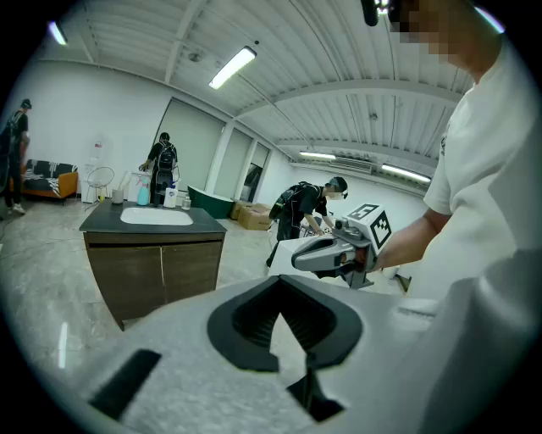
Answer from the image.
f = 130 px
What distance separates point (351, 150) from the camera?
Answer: Looks like 274.9 centimetres.
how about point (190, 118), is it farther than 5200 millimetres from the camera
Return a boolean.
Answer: False
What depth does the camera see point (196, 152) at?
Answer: I'd estimate 291.6 centimetres.
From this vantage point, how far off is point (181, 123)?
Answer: About 235.3 centimetres from the camera.
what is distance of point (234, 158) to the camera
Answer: Somewhere near 374.2 centimetres.
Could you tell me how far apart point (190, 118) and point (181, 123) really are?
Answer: 26.0 centimetres or so.
